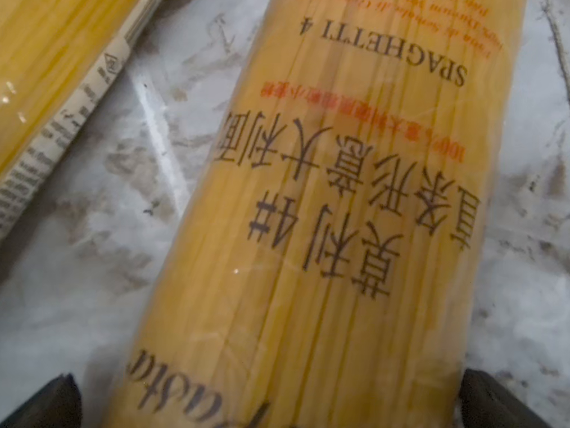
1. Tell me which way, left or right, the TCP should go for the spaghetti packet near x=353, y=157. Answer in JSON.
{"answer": "right"}
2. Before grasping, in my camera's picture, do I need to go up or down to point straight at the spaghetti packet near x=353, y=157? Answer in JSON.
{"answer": "up"}
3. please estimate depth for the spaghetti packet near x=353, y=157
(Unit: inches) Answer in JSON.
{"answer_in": 4}
